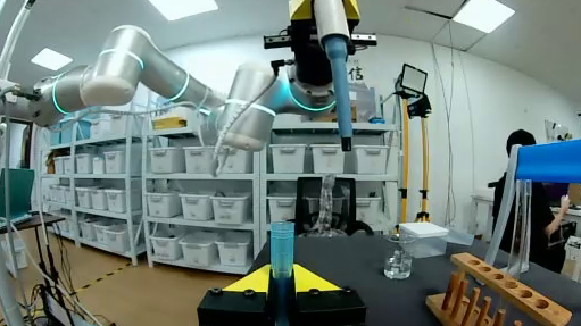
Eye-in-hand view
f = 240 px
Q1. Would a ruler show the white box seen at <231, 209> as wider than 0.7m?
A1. No

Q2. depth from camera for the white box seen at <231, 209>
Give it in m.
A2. 1.91

